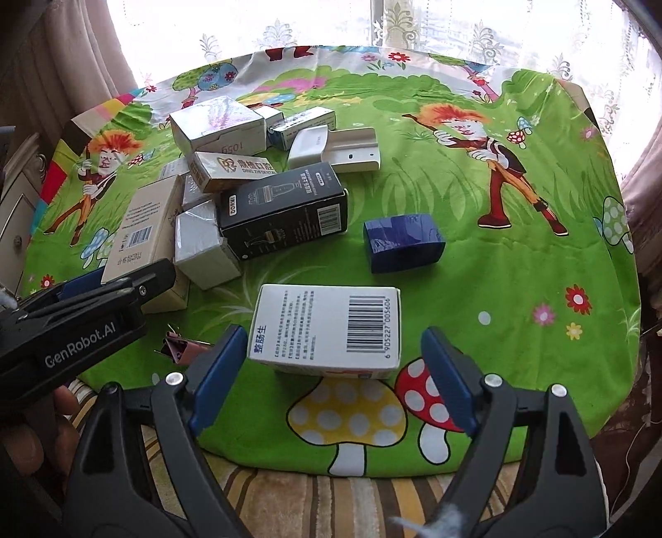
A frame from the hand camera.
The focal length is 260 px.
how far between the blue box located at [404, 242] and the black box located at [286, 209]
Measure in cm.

About 7.5 cm, straight-line.

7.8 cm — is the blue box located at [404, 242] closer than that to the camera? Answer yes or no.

no

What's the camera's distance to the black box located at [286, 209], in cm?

The depth is 15.3 cm.

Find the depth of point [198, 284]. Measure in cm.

Depth: 16.0 cm.

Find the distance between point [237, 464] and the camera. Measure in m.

Around 0.103 m.

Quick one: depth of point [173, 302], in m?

I'd say 0.151 m.

